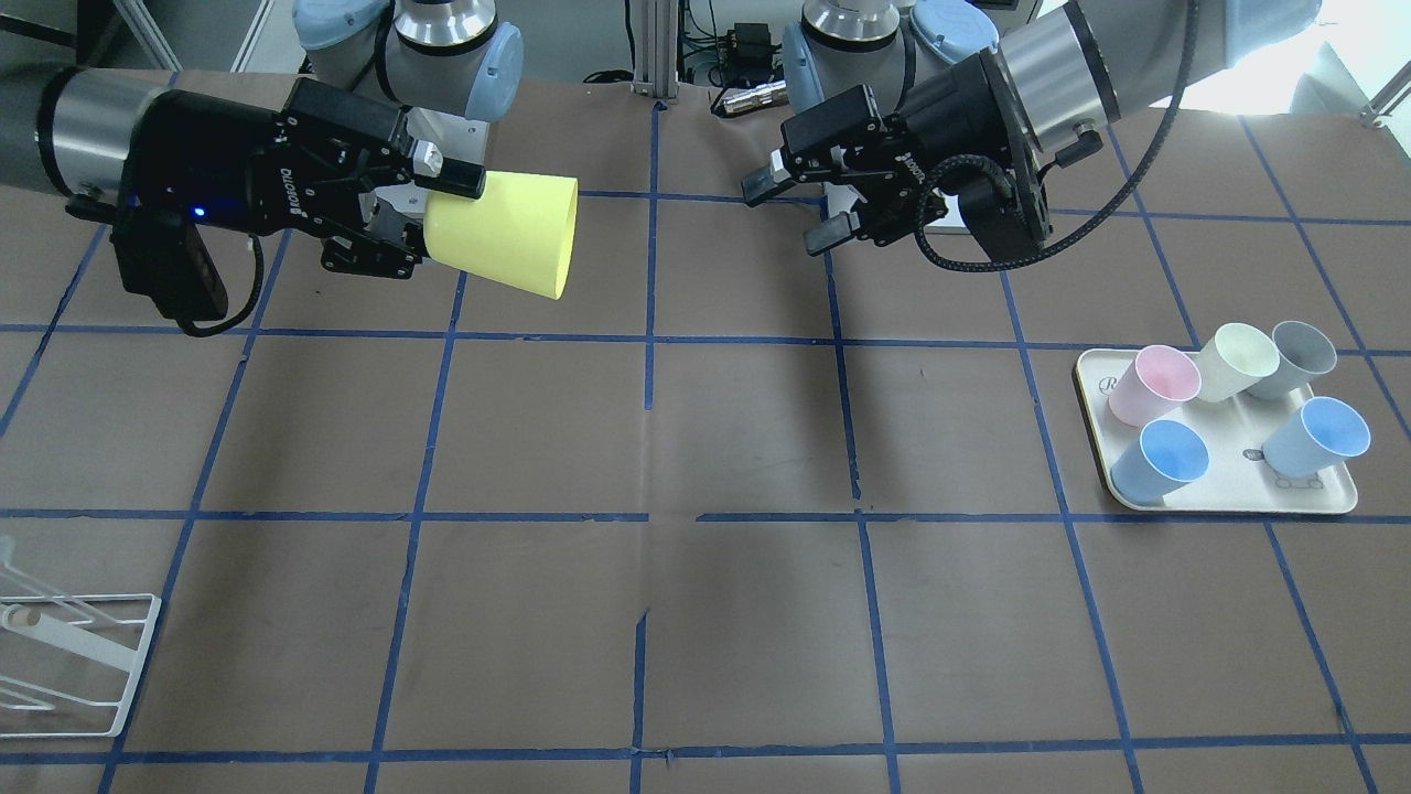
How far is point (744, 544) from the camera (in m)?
0.84
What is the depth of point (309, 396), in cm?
90.6
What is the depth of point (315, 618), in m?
0.78
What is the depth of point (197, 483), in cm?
84.4
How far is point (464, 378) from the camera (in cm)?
93.5
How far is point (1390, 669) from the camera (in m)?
0.80
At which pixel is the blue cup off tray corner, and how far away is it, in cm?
(1167, 455), 87.5 cm
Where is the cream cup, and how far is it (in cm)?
(1238, 355), 93.9 cm
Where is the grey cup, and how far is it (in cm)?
(1304, 355), 93.4 cm
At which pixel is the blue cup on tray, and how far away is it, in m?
(1316, 438), 0.880 m
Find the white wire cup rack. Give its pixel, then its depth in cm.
(71, 664), 74.1 cm
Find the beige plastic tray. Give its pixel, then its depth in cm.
(1161, 442), 87.3 cm
